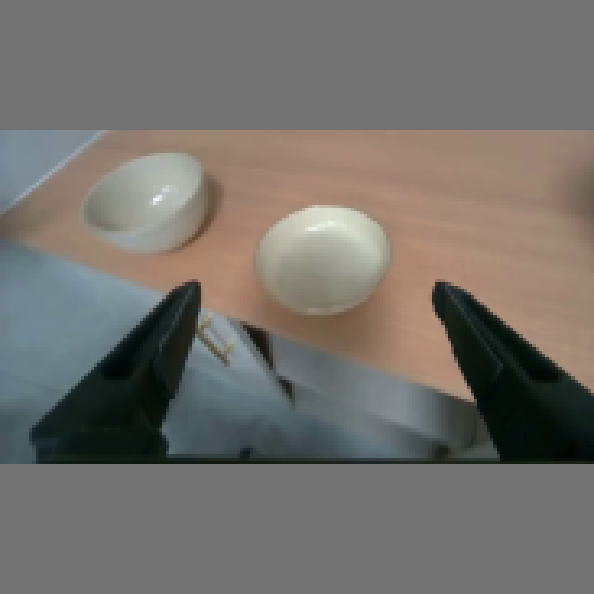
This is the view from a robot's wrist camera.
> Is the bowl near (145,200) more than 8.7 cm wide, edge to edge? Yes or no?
Yes
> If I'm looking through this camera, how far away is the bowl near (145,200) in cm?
41.0 cm
